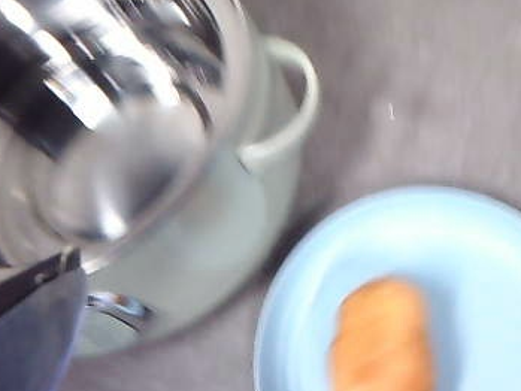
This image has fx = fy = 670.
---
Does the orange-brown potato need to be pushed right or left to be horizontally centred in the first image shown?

Left.

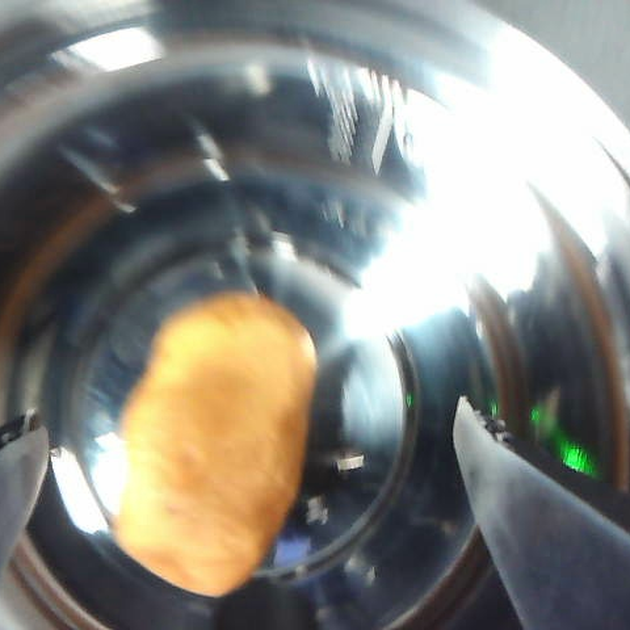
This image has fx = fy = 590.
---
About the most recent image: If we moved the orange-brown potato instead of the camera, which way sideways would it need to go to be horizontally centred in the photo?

Right.

